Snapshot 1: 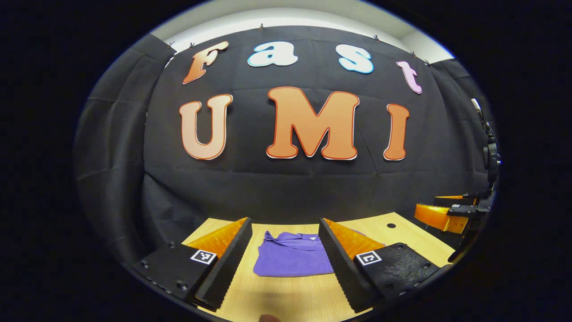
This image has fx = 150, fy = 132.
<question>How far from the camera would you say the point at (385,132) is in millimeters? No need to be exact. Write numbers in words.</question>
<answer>Five hundred six millimetres.</answer>
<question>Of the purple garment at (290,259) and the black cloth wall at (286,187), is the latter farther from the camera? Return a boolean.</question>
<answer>True</answer>
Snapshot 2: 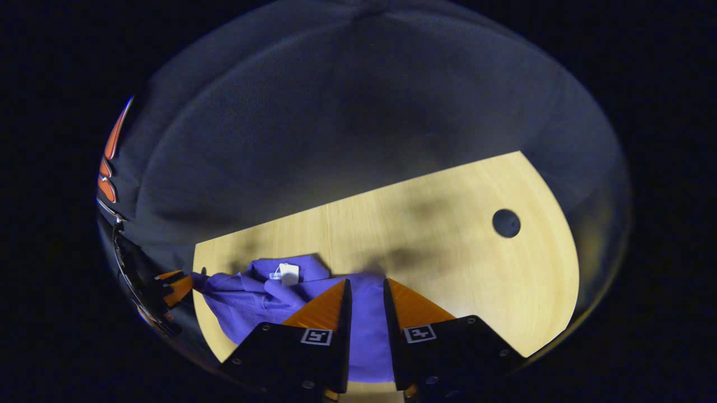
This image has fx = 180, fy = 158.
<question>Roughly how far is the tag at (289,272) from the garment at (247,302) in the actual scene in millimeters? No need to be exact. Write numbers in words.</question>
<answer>One hundred twenty millimetres.</answer>
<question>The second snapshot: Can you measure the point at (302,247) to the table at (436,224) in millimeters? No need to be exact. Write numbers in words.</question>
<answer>Two hundred fifty millimetres.</answer>
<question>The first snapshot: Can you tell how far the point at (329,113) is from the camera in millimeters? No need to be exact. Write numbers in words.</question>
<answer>Four hundred ninety-eight millimetres.</answer>
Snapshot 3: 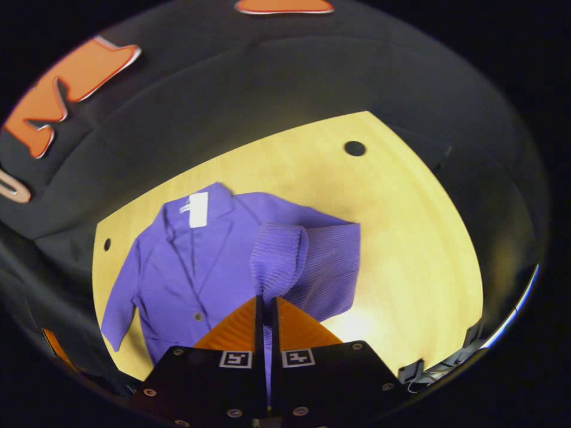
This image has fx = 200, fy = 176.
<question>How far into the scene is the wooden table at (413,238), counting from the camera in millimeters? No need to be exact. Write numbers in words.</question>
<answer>Three hundred millimetres.</answer>
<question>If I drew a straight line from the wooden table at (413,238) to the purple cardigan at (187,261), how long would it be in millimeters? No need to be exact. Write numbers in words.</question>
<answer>Four hundred fifty-one millimetres.</answer>
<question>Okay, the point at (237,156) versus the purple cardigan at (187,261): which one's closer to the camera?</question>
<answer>The purple cardigan at (187,261).</answer>
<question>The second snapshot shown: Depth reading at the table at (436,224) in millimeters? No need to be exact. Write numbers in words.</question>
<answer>Two hundred seventy millimetres.</answer>
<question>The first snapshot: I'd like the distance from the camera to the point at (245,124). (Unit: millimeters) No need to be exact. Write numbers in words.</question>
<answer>Five hundred fifty-one millimetres.</answer>
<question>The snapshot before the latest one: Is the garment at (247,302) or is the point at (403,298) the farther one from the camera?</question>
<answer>The garment at (247,302).</answer>
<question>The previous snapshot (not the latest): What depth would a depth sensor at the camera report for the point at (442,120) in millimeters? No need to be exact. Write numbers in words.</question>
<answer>One hundred sixty-seven millimetres.</answer>
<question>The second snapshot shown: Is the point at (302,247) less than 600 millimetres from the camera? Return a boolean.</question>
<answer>True</answer>
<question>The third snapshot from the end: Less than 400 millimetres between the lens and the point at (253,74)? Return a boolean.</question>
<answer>False</answer>
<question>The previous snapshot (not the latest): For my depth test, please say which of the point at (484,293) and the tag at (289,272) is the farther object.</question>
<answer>The tag at (289,272).</answer>
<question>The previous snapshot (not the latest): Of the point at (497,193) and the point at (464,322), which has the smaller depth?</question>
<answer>The point at (464,322).</answer>
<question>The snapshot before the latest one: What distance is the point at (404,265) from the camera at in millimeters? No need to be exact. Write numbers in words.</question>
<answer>Two hundred fifty-five millimetres.</answer>
